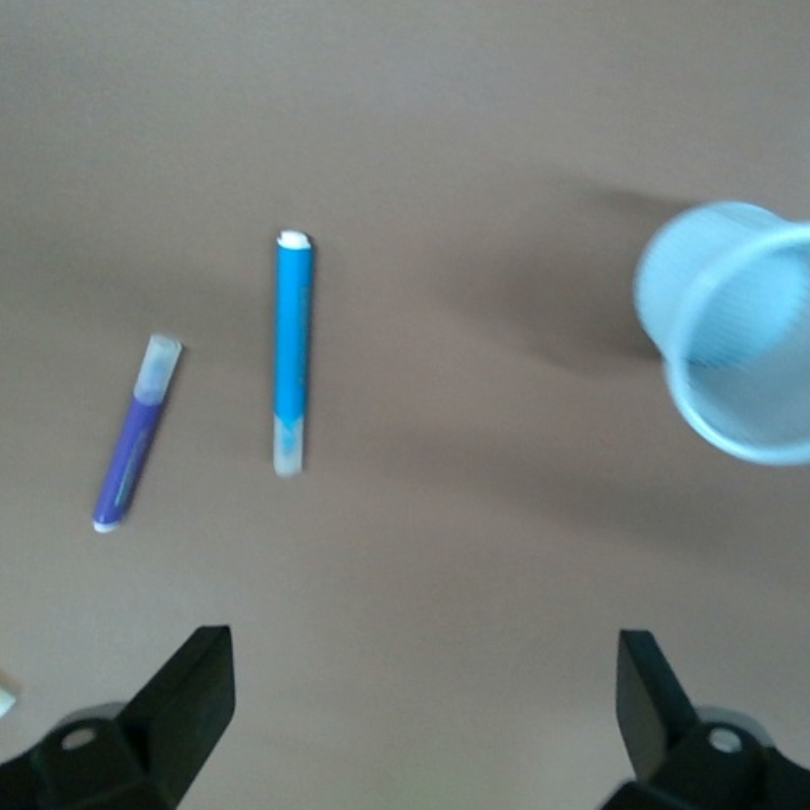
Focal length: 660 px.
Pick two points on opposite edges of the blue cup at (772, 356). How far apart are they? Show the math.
Actual span ≈ 8.7 cm
Opposite edges: (748, 460), (803, 223)
Span in pixels = sqrt((803 - 748)^2 + (460 - 223)^2) = 243 px
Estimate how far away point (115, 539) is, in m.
0.398
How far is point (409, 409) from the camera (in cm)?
35.4
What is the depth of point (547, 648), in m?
0.418
